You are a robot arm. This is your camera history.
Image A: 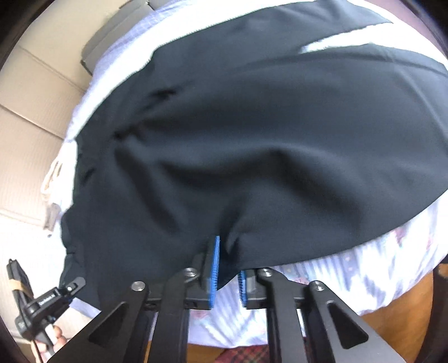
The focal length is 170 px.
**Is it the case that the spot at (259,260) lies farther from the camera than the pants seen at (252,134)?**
no

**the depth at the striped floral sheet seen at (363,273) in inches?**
3.3 inches

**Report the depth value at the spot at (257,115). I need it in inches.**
5.3 inches

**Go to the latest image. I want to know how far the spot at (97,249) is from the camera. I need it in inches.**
6.7 inches

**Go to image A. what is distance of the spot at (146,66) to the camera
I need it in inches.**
9.0 inches

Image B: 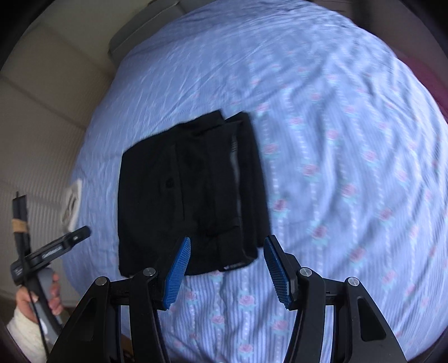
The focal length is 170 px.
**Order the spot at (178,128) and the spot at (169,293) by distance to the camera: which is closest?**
the spot at (169,293)

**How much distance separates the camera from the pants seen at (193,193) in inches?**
10.5 inches

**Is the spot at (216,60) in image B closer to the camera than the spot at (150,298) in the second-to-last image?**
no

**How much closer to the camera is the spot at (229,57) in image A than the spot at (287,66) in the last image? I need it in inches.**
4.7 inches

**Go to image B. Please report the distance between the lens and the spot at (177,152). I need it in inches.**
11.4 inches

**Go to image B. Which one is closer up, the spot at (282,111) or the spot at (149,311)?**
the spot at (149,311)

